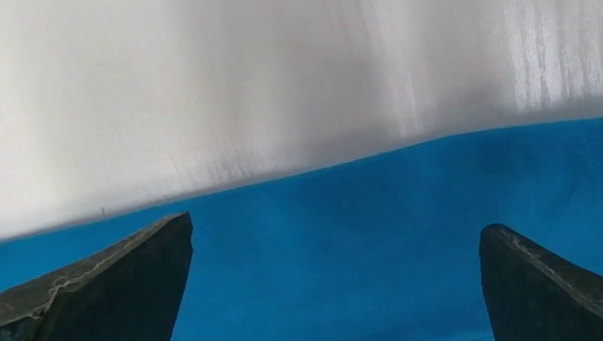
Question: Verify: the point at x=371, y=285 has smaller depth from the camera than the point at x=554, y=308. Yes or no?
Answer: no

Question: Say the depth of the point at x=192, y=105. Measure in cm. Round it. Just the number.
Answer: 18

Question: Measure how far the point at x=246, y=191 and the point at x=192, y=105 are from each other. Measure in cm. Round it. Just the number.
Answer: 4

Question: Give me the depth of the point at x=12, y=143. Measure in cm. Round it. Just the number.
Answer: 21

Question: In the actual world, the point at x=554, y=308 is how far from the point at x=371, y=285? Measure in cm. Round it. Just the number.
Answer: 10

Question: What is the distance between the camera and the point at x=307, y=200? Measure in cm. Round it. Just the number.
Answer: 18

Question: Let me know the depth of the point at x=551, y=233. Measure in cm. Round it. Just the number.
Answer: 17

